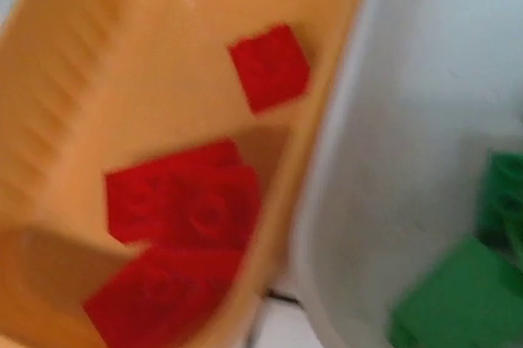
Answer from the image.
To put the red lego at column 134, row 189 at the small red plastic brick at column 270, row 61, which way in the frame must it move? Answer with up or down.
Answer:
up
Answer right or left: where is the orange container at column 107, row 75 relative to the white container at column 473, row 24 in the photo?
Answer:
left
If the green lego at column 477, row 303 stays put, does the orange container at column 107, row 75 need a nudge closer to the camera or farther from the camera to meet it?
Answer:
closer
The red lego at column 134, row 189 is fixed in place; which horizontal direction should the green lego at column 477, row 303 be shifted to reach it?
Answer:
left
Quick check: is the small red plastic brick at column 270, row 61 too wide for fingers that open to 64 mm?
Answer:
no
which way does the small red plastic brick at column 270, row 61 need to move to get to the green lego at column 477, row 303? left or right?
Answer:
right
With the red lego at column 134, row 189 as the fixed target, is the green lego at column 477, row 303 moved down or up in the image?
Answer:
up
which way does the green lego at column 477, row 303 move in the image to get to the orange container at column 107, row 75, up or down?
Answer:
up
